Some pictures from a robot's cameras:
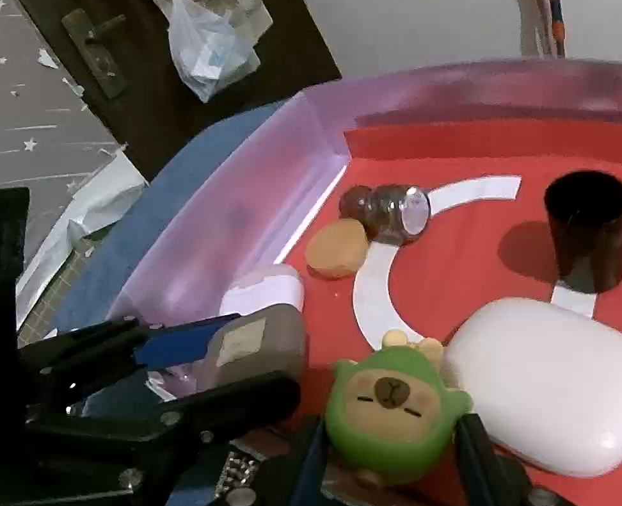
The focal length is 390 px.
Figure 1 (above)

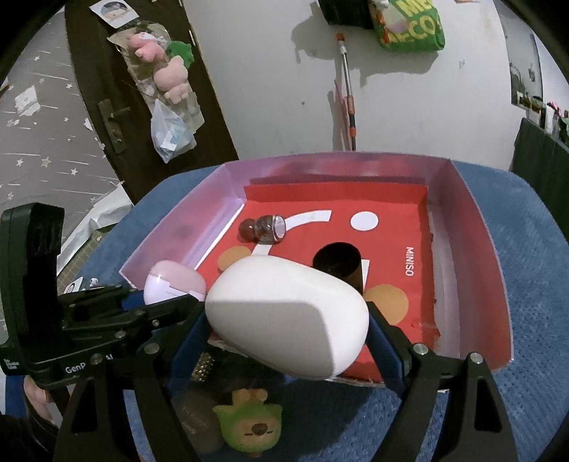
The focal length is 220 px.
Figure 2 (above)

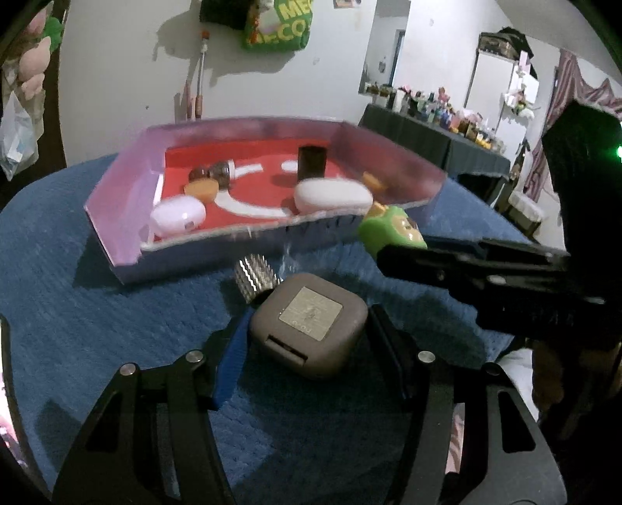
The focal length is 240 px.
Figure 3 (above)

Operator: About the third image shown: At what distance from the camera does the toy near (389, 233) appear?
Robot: 132 mm.
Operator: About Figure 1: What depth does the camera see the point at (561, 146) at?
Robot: 194 mm.
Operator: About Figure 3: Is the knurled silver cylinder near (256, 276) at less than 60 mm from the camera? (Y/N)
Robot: N.
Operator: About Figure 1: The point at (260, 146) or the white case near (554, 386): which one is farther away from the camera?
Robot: The point at (260, 146).
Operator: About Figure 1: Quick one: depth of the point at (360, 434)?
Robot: 99 mm.
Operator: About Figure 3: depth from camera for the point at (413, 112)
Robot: 1303 mm.
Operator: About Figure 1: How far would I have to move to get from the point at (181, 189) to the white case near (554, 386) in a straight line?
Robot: 486 mm.
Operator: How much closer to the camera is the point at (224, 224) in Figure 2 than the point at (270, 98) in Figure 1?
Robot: 821 mm.
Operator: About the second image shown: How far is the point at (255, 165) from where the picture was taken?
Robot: 292 mm.
